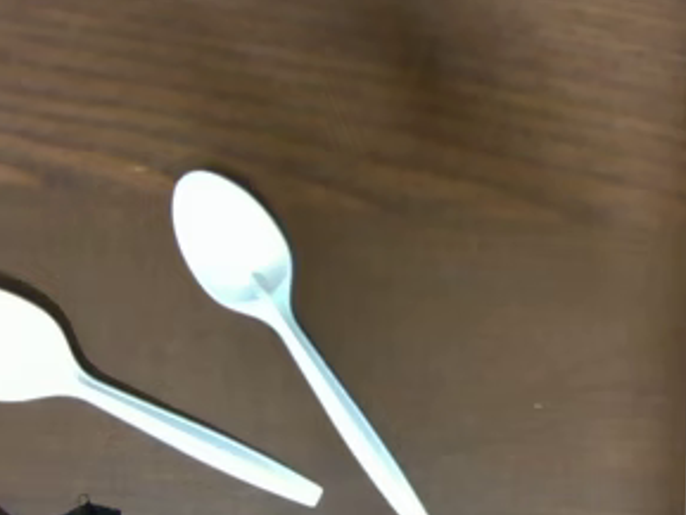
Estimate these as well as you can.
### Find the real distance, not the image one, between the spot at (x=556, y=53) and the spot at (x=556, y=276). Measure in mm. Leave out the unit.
109

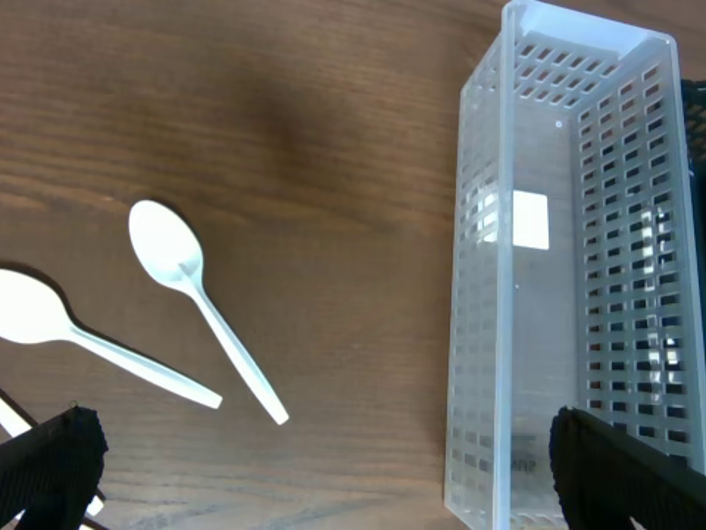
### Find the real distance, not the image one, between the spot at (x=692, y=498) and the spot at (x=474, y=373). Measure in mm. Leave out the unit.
242

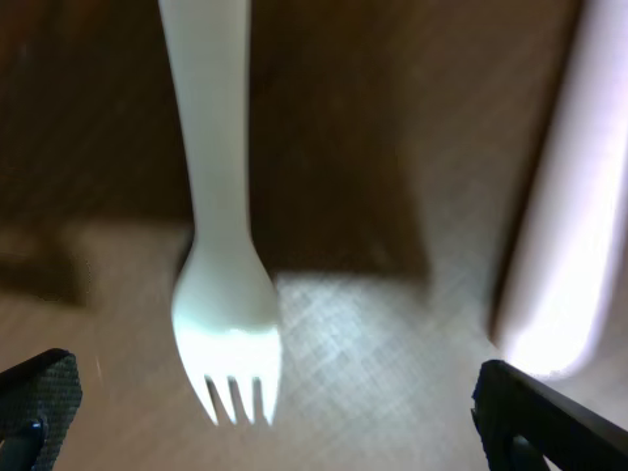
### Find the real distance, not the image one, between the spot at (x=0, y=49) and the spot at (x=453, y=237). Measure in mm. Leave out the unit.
112

